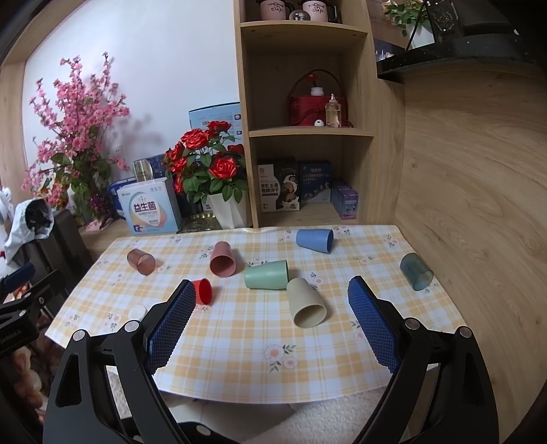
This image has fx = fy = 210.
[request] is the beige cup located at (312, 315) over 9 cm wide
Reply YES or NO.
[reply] NO.
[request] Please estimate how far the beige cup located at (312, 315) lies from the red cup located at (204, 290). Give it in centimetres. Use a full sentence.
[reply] A straight line from the beige cup located at (312, 315) to the red cup located at (204, 290) would be 25.9 cm long.
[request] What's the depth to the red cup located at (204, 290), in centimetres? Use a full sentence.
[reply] Seen from the camera, the red cup located at (204, 290) lies at a depth of 48.0 cm.
